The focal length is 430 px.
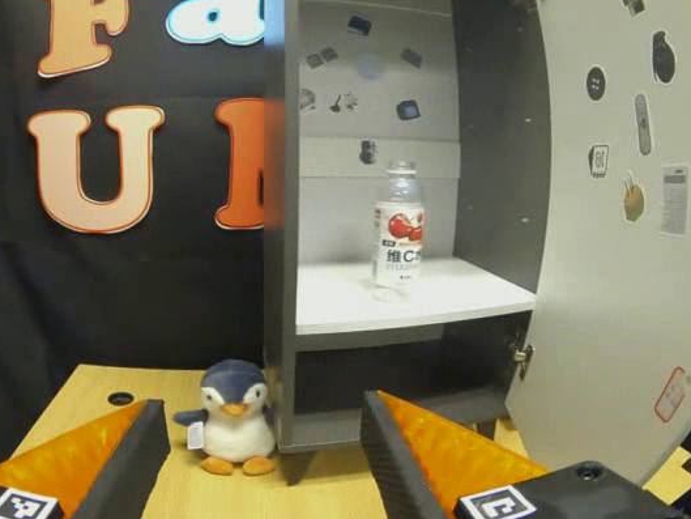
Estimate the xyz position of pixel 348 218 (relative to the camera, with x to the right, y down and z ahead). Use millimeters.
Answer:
(5, -80, 727)

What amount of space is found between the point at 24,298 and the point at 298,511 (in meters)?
0.819

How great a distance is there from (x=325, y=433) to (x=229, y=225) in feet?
1.692

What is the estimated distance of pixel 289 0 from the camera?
0.353 m

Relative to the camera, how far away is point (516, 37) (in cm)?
52.5

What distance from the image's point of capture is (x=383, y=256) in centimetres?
54.1

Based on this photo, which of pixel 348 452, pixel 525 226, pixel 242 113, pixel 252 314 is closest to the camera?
pixel 525 226

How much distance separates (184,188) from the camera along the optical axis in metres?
0.803

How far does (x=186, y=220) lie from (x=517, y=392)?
2.380ft

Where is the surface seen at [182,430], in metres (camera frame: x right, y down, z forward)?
(-0.283, 0.374, 0.679)

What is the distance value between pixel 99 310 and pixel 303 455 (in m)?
0.578

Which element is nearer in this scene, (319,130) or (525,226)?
(525,226)

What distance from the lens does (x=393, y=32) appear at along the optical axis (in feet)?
2.212

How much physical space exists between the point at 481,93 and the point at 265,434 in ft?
2.395

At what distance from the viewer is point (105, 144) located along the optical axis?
73.5 cm

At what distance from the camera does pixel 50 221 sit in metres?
0.752

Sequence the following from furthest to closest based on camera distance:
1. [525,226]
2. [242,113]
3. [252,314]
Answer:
1. [252,314]
2. [242,113]
3. [525,226]

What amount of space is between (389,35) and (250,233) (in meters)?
0.536

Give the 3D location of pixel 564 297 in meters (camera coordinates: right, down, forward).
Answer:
(0.290, 0.063, 0.495)

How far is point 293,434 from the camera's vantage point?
0.534 metres

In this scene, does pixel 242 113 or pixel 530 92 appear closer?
pixel 530 92

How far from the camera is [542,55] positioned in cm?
48.1

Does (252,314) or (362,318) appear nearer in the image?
(362,318)
